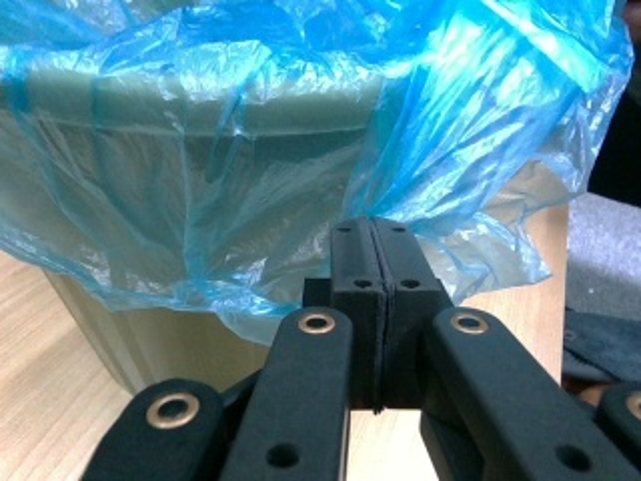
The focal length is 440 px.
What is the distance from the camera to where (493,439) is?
52 mm

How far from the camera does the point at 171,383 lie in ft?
0.202

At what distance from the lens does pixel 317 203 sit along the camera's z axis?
0.103 m

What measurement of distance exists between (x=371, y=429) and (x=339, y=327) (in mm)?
195

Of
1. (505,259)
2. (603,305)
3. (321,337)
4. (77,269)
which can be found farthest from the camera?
(603,305)

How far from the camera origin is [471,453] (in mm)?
65

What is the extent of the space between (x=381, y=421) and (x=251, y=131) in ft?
0.686

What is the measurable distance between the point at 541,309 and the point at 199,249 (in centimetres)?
29.7

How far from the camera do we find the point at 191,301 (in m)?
0.119

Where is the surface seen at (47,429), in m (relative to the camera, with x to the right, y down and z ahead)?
(-0.140, 0.097, 0.222)

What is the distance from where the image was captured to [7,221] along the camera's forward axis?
10.3cm

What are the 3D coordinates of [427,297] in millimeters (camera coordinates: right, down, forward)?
(20, 10, 79)

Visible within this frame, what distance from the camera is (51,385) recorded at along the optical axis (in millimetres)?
239

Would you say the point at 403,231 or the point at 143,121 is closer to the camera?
the point at 143,121

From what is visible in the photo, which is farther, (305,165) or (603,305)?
(603,305)

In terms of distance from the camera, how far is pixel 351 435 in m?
0.238

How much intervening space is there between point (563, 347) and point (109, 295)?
0.325m

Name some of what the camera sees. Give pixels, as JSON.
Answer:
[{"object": "blue film", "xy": [203, 129]}]
